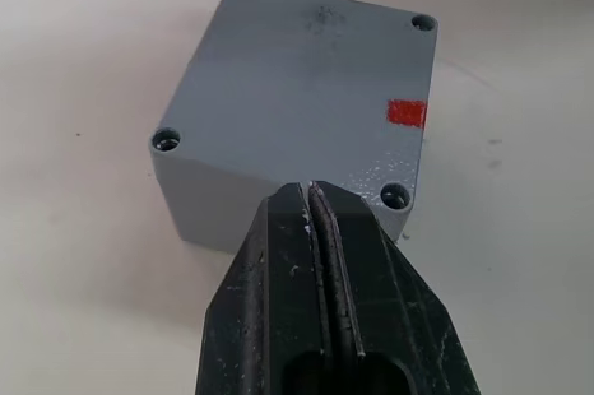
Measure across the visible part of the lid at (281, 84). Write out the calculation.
Physical span ≈ 6.9 cm
Endpoints: (188, 65), (423, 115)
Span in the image = √((423 − 188)² + (115 − 65)²) = 240 px
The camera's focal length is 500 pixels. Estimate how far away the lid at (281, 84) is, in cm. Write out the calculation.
Distance = focal length × physical span / span in the image = 500 × 6.9 / 240 = 14.4 cm
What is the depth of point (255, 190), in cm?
13.2
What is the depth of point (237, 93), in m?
0.14
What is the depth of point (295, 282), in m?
0.07
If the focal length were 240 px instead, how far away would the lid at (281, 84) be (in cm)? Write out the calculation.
Distance = focal length × physical span / span in the image = 240 × 6.9 / 240 = 6.9 cm
